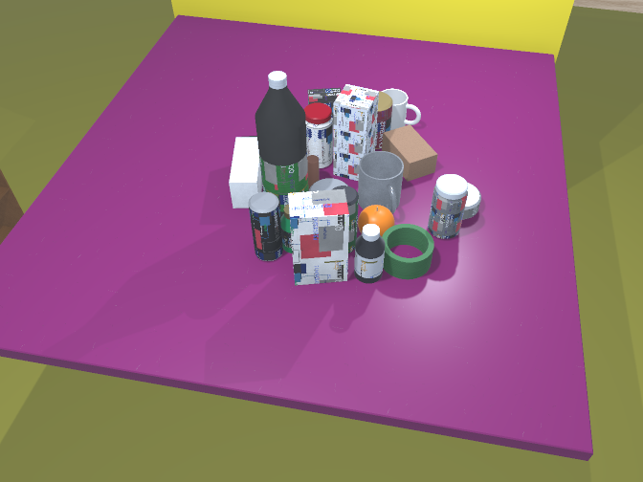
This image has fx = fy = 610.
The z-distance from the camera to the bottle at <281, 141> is 1.04 metres.
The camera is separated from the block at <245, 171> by 1.20 metres.
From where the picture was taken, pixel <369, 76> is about 1.56 metres away.
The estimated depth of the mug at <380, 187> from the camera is 1.17 metres.
